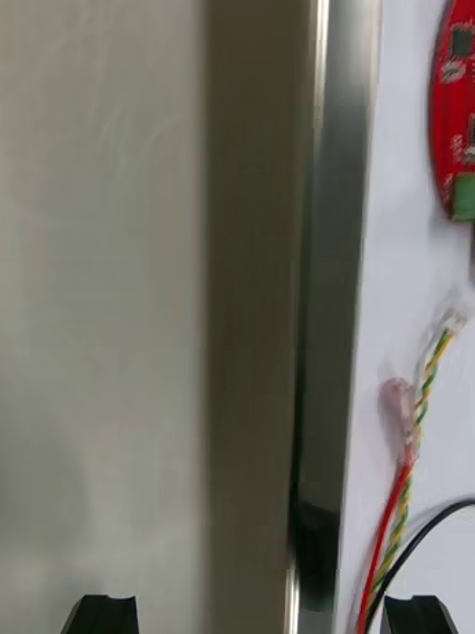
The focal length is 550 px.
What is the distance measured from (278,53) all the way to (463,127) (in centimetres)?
5.1

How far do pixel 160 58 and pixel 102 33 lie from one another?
1.1 cm

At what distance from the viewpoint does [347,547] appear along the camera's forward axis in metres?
0.148

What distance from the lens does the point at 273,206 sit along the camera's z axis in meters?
0.116

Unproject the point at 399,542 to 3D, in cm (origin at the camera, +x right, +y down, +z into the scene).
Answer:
(4.9, 6.8, 15.7)

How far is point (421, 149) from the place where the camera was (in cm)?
13.0

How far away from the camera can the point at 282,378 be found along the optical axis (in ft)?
0.414

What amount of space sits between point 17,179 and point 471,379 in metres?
0.128

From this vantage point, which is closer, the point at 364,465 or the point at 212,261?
the point at 212,261

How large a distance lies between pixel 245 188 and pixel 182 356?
1.46 inches

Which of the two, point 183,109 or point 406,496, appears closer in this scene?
point 183,109

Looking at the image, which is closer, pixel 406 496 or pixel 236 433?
pixel 236 433

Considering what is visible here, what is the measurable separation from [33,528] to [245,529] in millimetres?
50

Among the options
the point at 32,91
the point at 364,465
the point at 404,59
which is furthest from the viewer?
the point at 364,465

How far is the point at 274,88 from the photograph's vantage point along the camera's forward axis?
0.365 feet

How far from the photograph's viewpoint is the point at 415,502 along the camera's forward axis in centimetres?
15.6

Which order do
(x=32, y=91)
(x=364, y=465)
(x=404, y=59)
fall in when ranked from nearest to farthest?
1. (x=32, y=91)
2. (x=404, y=59)
3. (x=364, y=465)

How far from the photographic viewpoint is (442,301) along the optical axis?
14.3 centimetres

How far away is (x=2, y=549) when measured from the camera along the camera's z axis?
10.8 cm

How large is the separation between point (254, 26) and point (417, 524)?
0.140 meters

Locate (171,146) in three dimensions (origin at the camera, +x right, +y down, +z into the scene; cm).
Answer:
(-1.2, -3.2, 10.5)

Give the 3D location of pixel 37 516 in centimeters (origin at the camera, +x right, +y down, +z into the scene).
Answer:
(-4.0, 4.0, 10.9)

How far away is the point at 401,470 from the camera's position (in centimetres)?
15.1
